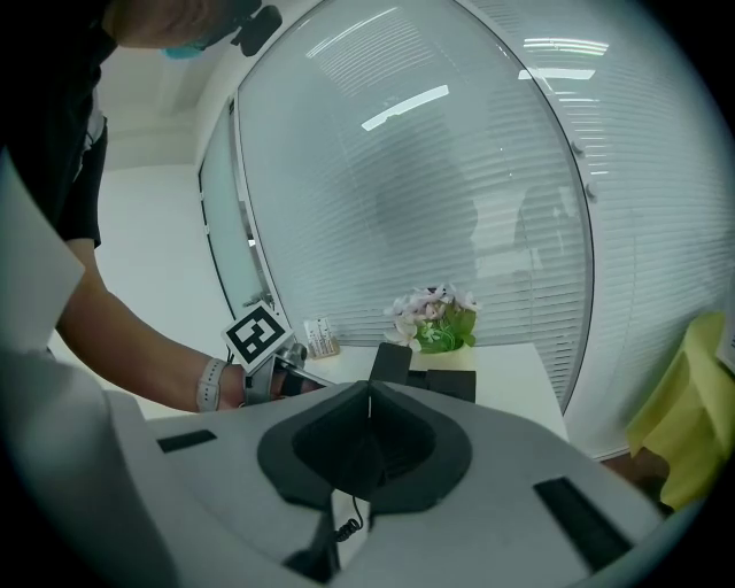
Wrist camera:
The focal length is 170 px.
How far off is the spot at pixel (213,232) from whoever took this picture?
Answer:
108.1 cm
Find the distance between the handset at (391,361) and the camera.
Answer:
22.0 cm
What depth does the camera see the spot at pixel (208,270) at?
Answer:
119.0 cm
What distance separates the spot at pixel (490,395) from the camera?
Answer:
26.0 cm
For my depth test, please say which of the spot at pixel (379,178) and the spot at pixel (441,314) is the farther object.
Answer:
the spot at pixel (379,178)
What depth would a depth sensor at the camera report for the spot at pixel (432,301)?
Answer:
33.0 cm
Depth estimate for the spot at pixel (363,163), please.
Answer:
41.2 cm
